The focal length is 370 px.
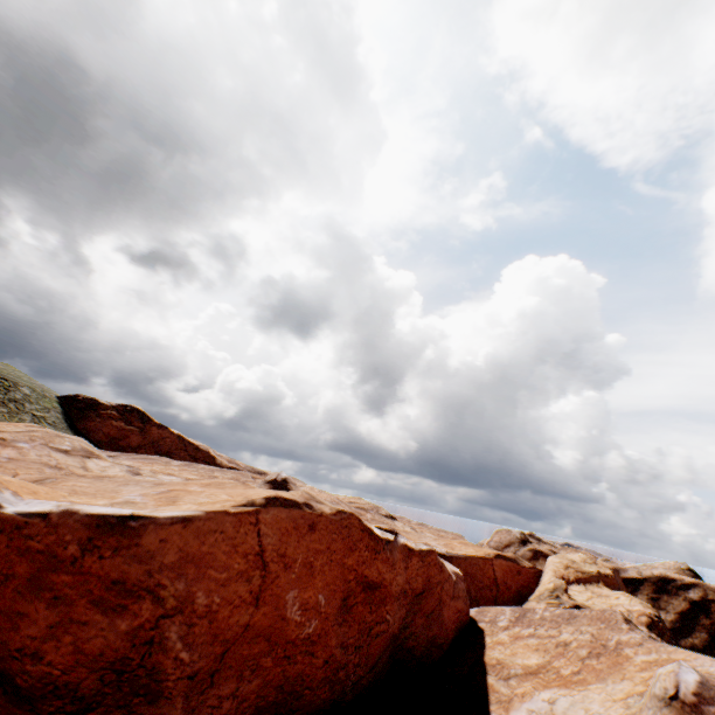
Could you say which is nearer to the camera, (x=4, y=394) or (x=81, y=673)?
(x=81, y=673)

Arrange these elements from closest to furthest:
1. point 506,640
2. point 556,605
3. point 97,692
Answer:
point 97,692 → point 506,640 → point 556,605

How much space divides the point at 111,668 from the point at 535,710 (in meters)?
17.4

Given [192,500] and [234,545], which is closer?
[234,545]

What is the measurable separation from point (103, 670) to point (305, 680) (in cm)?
750

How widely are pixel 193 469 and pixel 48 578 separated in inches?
1236

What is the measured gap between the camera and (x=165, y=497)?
13.8m

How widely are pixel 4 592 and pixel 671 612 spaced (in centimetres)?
5322

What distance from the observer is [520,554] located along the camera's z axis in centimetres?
5072

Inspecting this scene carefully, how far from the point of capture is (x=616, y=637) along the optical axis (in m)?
19.7

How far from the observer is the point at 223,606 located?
11679mm

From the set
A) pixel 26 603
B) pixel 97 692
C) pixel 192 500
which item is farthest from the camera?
pixel 192 500

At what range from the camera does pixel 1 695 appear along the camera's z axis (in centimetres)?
993

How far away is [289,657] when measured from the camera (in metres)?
13.5

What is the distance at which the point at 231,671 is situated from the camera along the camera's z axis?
12161 mm

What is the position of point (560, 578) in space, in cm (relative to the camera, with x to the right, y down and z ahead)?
(1908, 2103, 3529)

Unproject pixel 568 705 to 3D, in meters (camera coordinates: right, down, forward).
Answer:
(9.14, 15.16, 16.22)

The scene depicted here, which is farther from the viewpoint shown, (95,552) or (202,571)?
(202,571)

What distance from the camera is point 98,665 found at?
391 inches

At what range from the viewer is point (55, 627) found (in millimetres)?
9654

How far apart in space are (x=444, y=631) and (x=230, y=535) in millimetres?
18129

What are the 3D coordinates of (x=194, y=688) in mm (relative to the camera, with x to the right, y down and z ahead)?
(-4939, 10065, 11178)

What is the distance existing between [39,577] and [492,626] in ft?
81.9
